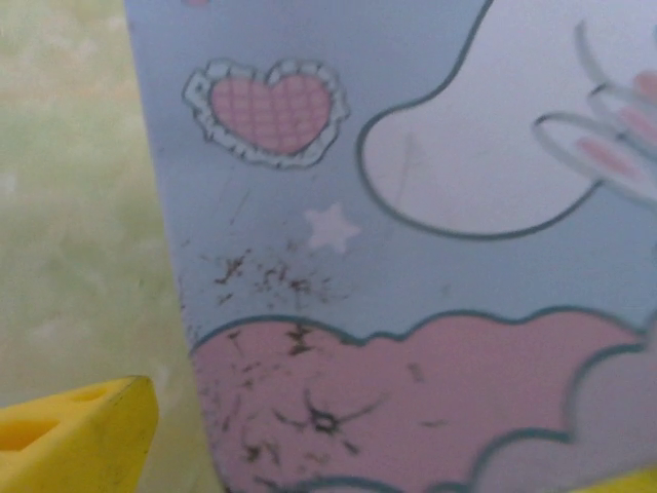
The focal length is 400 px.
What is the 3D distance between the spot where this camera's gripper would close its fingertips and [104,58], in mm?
132

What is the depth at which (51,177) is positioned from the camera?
4.98 inches

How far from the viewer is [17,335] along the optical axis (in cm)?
11.3

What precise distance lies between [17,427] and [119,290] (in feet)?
0.167

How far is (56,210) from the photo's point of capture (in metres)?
0.123

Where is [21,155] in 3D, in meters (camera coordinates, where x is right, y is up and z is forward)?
(-0.099, 0.029, 0.128)

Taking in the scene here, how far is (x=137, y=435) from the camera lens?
8.5 centimetres

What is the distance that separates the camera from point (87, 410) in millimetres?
72

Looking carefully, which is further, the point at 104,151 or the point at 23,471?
the point at 104,151

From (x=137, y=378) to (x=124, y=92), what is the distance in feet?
0.323

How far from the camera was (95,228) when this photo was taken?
122 mm

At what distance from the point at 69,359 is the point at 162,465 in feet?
0.129

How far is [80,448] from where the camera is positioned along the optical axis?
0.067 metres

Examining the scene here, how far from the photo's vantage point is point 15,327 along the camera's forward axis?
0.113m

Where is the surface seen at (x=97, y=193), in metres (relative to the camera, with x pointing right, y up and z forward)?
(-0.072, 0.016, 0.125)

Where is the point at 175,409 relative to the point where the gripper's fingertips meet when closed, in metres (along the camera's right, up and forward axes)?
(-0.043, -0.014, 0.013)

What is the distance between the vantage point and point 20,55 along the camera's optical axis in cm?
13.9

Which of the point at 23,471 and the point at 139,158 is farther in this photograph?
the point at 139,158

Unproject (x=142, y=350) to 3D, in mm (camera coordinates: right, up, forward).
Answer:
(-52, -29, 113)

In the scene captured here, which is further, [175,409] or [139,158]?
[139,158]

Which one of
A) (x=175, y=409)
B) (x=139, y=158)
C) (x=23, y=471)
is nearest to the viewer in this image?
(x=23, y=471)

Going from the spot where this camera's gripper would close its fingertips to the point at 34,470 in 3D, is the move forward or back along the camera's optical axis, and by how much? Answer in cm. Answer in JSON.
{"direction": "back", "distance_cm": 3.8}

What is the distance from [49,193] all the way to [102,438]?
0.283ft

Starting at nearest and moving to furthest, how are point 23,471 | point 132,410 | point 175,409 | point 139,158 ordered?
point 23,471 → point 132,410 → point 175,409 → point 139,158

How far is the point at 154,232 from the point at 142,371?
4.0 centimetres
